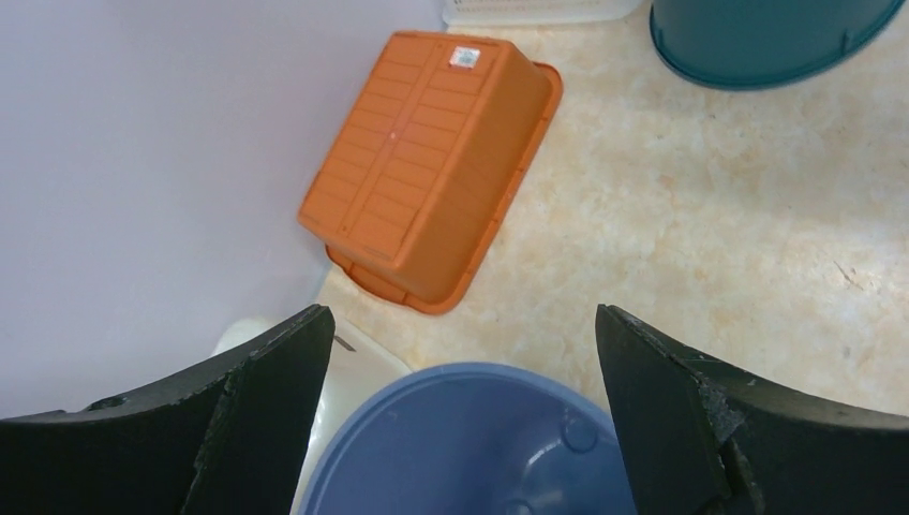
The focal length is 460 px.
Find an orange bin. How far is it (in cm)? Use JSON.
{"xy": [433, 149], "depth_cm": 56.1}
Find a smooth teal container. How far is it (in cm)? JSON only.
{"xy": [733, 43], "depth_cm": 46.1}
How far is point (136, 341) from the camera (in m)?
0.57
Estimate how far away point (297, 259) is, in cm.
71.3
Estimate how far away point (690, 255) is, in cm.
48.0
